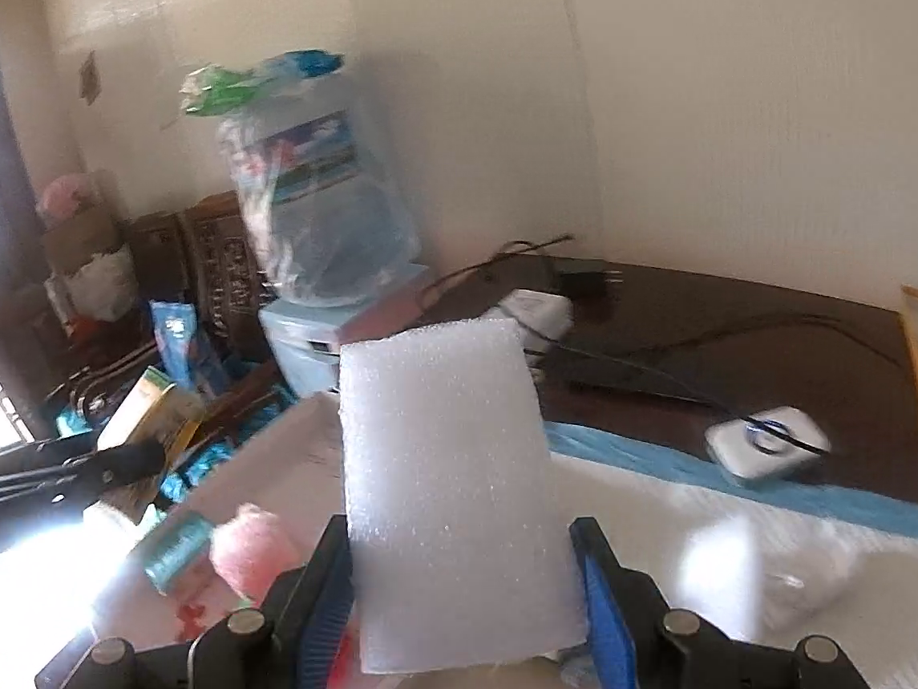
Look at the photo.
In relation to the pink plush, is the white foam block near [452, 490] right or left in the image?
right
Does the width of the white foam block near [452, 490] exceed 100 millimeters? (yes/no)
no
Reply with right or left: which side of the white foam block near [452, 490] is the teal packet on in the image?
left
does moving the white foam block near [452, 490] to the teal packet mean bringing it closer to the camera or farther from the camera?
farther
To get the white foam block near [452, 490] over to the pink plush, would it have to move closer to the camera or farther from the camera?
farther
